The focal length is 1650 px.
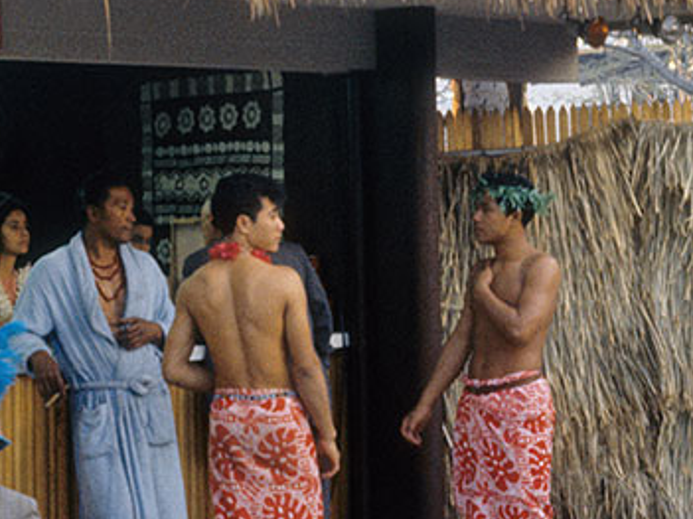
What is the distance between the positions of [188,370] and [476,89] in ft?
26.9

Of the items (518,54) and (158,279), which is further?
(518,54)

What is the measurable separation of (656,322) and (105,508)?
3.02 metres

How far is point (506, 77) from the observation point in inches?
332

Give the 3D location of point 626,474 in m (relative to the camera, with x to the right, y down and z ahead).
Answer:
(1.36, 1.04, 8.01)

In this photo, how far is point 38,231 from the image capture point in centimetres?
1037

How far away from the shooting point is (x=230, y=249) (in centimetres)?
569

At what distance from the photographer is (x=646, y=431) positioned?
8.02 metres

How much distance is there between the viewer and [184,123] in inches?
355

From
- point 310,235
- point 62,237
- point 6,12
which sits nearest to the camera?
point 6,12

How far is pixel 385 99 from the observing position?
24.2ft

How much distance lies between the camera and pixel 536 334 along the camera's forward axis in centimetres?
623

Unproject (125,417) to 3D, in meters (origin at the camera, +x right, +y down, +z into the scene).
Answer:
(-0.85, 0.60, 6.31)

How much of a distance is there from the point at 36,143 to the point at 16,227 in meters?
1.79

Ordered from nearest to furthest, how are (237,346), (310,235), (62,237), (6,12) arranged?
(237,346) → (6,12) → (310,235) → (62,237)

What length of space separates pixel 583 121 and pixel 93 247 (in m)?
2.70

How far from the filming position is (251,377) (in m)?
5.63

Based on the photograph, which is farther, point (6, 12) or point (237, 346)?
point (6, 12)

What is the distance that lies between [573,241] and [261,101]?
5.55 ft

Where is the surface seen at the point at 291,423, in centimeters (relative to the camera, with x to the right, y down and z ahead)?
(-19, 56, 562)

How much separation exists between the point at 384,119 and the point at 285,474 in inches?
88.0

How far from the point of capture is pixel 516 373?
6285 mm
